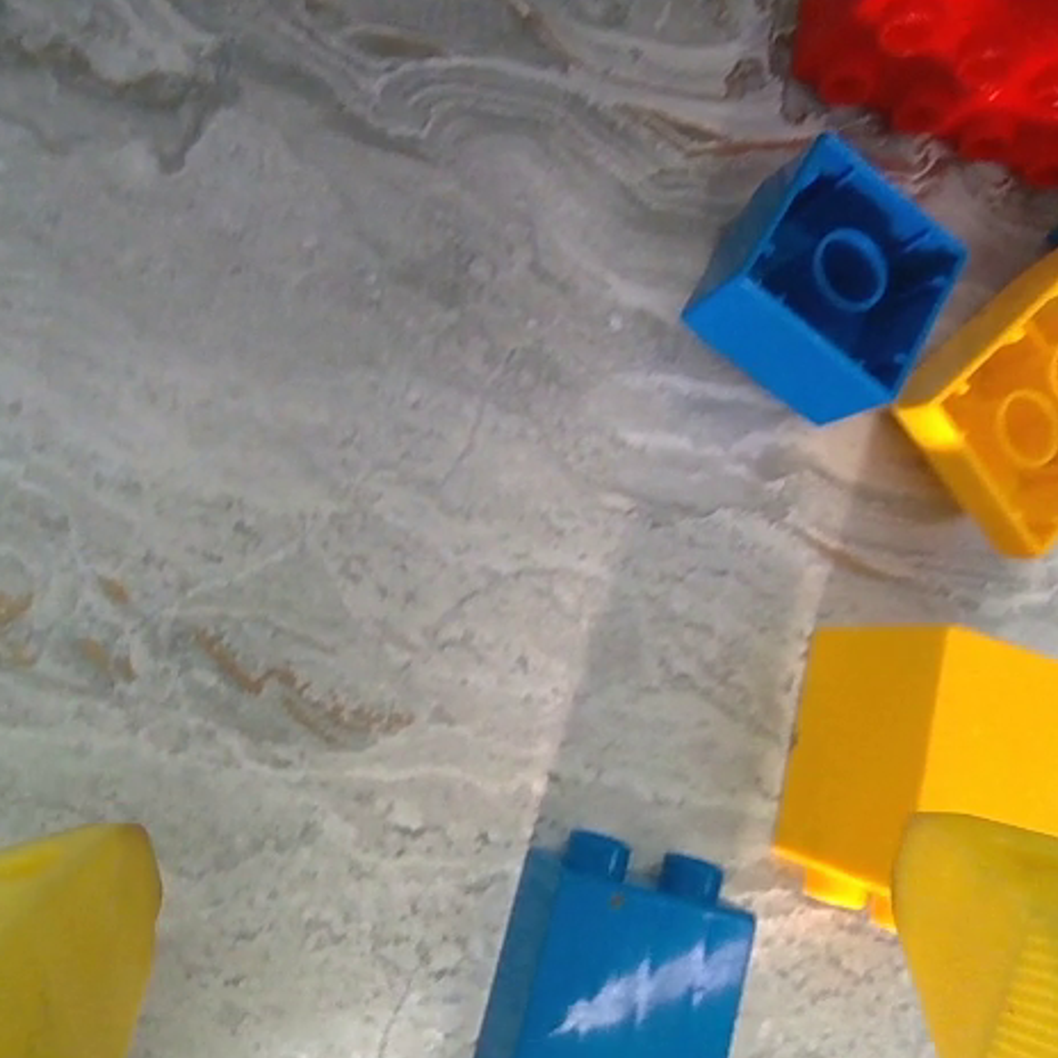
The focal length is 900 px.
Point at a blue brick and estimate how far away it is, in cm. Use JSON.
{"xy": [612, 977], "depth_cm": 12.2}
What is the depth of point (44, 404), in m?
0.12
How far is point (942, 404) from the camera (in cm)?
14.5
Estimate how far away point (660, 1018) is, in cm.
12.4
